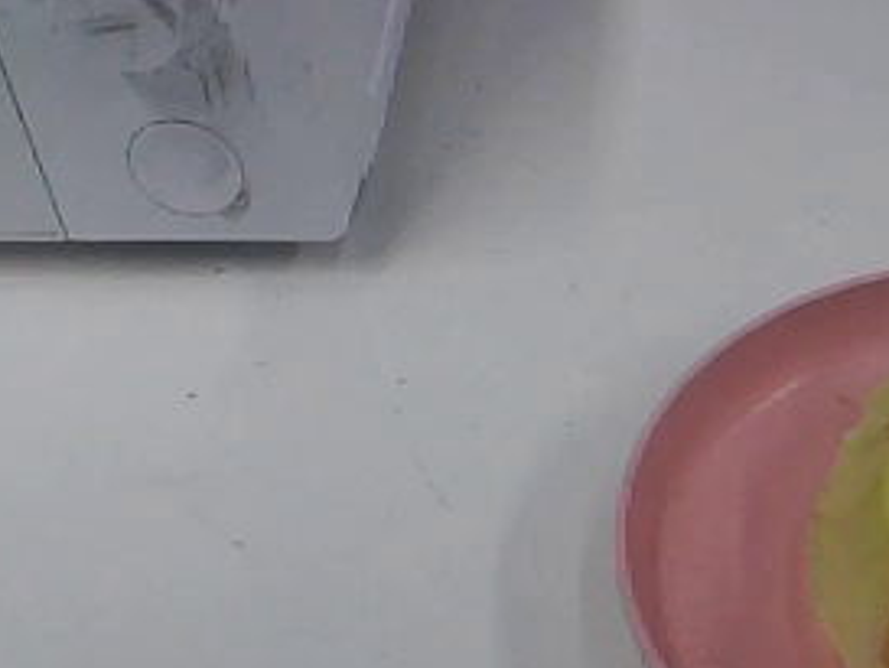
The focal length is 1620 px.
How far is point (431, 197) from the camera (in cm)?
56.6
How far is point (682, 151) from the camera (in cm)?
57.6
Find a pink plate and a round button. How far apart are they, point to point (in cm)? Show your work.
Pink plate: pixel (737, 451), depth ≈ 46.6 cm
Round button: pixel (187, 167), depth ≈ 50.5 cm
Gap across the image ≈ 19.0 cm
Depth gap = 50.5 − 46.6 = 3.9 cm
Total distance = √(gap across the image² + depth gap²) = √(19.0² + 3.9²) = 19.4 cm
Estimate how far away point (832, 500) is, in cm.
44.1
